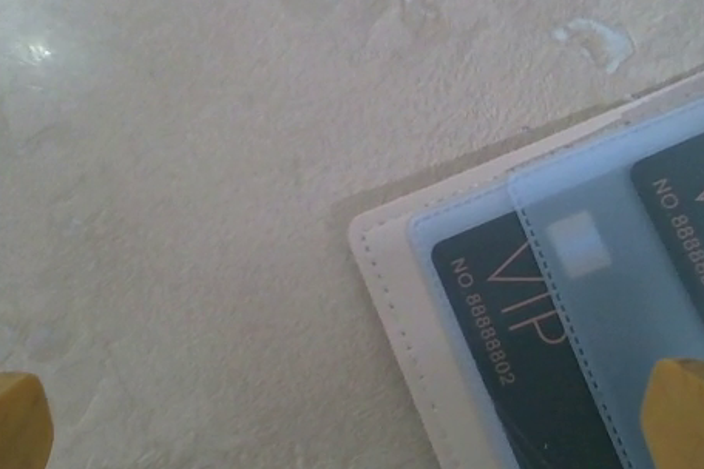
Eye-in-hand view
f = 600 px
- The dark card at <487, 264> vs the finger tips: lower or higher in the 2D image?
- higher
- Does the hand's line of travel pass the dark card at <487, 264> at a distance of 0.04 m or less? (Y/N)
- Y
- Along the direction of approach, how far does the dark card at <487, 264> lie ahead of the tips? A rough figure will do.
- 3 cm
